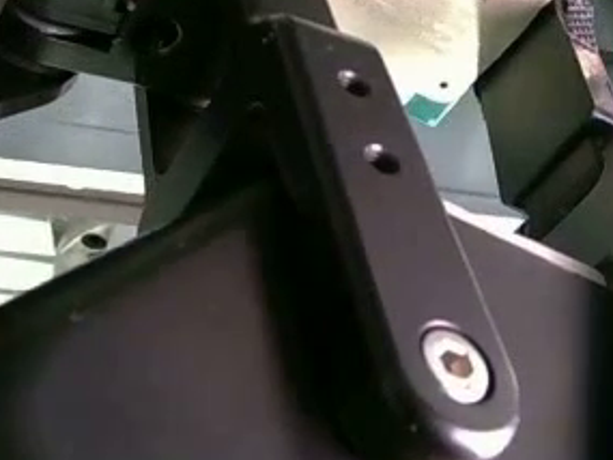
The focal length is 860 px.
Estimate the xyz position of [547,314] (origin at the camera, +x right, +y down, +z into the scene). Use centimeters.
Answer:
(2.6, 0.9, 9.0)

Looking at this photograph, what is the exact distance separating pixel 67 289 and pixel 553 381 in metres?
0.046

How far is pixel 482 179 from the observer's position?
0.252m

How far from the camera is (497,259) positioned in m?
0.093

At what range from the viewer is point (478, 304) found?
0.244 feet

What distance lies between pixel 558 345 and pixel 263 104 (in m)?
0.040

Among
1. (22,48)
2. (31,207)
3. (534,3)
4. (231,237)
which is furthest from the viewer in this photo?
(31,207)

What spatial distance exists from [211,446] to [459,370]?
20 millimetres

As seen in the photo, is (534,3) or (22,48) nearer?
(22,48)

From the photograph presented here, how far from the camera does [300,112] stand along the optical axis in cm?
8.4

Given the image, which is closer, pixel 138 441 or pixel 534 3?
pixel 138 441

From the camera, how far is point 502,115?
15.2cm

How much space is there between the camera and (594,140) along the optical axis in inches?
5.21

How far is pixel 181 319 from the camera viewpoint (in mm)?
69

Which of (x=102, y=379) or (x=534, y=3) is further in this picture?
(x=534, y=3)

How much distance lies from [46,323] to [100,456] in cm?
1.1

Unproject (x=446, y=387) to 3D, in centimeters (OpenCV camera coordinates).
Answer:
(1.1, 1.2, 6.6)

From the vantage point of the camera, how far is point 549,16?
0.477ft

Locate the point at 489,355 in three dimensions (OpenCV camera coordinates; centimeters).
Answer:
(1.5, 1.0, 7.1)

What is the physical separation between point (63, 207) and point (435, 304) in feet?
0.580

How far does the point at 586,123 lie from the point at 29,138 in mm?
154

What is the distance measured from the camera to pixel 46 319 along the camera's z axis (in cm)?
6.4

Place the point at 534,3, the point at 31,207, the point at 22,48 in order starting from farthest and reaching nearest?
the point at 31,207
the point at 534,3
the point at 22,48
